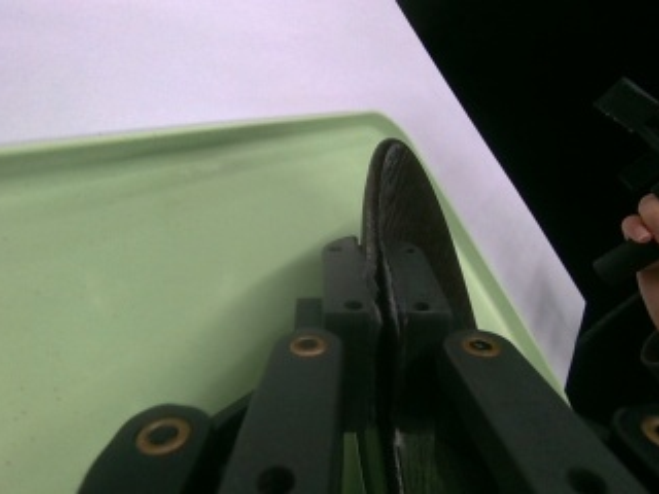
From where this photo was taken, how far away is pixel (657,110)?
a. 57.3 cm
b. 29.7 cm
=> b.
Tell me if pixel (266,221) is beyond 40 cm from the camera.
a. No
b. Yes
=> a.
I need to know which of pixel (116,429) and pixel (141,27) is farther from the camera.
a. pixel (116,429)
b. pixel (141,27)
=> b.
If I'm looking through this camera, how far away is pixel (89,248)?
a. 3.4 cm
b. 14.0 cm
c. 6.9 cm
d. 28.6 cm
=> b.
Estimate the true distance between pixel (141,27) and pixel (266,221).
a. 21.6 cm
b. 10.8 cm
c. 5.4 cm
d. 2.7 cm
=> b.
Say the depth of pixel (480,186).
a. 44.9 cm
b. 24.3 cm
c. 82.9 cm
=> a.
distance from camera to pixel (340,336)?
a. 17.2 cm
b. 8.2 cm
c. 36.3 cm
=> b.
